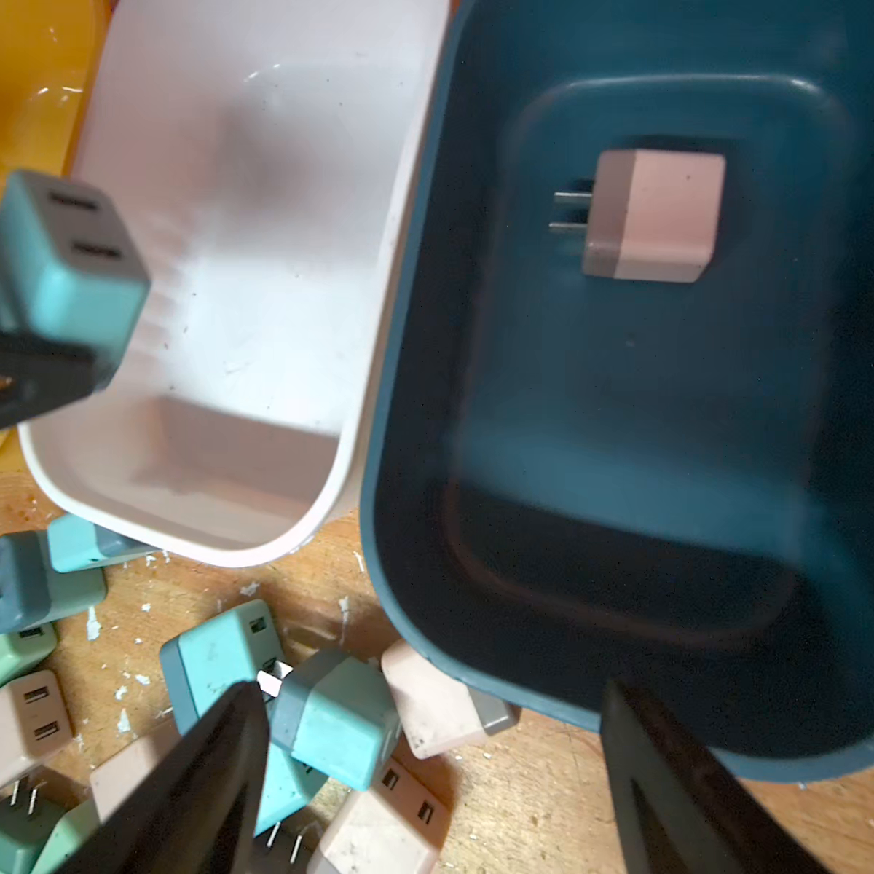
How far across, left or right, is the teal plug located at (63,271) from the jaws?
Left by 9.3 cm
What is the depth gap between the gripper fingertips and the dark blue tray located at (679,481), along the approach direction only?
About 10.5 cm
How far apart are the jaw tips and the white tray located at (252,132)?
About 29.1 cm
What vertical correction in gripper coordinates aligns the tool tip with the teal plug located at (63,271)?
Up by 6.6 cm
